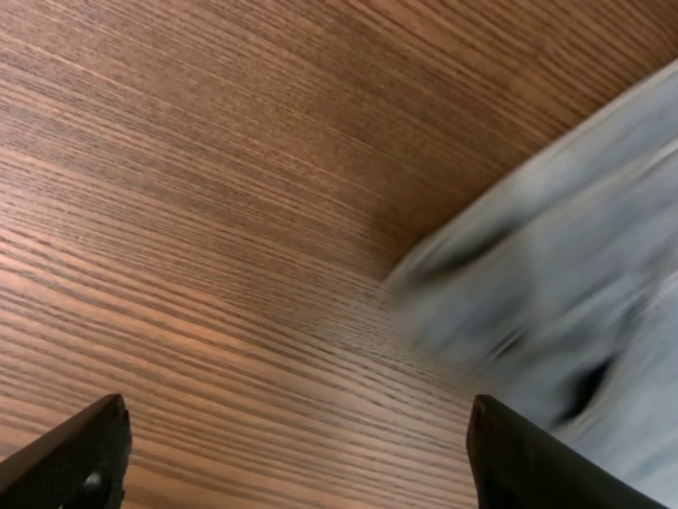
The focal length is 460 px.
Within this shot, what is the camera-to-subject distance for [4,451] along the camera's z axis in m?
0.204

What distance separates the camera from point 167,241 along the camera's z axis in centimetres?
17.1

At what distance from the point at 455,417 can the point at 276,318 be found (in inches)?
4.75

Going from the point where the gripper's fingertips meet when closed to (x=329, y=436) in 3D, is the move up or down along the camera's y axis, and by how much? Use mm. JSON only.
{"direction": "down", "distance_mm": 61}

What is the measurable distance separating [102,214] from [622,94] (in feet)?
0.656

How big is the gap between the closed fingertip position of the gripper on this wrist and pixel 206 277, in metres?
0.102

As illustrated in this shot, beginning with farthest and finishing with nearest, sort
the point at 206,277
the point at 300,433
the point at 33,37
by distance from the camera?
the point at 300,433 → the point at 206,277 → the point at 33,37

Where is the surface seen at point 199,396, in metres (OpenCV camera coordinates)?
(-0.066, 0.067, 0.210)

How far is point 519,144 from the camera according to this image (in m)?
0.182

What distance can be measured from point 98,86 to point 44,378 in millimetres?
129

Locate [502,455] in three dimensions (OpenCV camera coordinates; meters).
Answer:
(0.028, 0.035, 0.082)

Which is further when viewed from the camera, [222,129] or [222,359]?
[222,359]

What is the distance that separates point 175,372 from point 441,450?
156mm

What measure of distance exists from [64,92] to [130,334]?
9.8 centimetres

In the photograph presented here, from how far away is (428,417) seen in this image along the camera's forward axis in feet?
0.813

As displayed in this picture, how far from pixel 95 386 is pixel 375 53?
0.592 ft

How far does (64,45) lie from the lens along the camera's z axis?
13.5 cm

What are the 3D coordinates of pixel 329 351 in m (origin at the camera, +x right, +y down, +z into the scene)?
(-0.005, 0.045, 0.213)

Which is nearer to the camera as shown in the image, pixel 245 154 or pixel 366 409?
pixel 245 154

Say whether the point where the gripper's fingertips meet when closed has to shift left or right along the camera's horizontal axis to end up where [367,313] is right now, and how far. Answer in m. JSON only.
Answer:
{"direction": "right", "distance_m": 0.021}

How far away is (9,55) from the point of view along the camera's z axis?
13.3 centimetres

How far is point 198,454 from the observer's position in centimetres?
22.8

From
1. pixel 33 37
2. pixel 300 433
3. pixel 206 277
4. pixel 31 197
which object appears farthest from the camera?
pixel 300 433

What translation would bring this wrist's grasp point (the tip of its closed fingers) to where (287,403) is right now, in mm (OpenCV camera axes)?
(-17, 39, 129)

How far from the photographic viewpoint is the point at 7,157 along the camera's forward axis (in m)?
0.146

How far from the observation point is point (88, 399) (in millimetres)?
199

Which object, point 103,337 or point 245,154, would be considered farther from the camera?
point 103,337
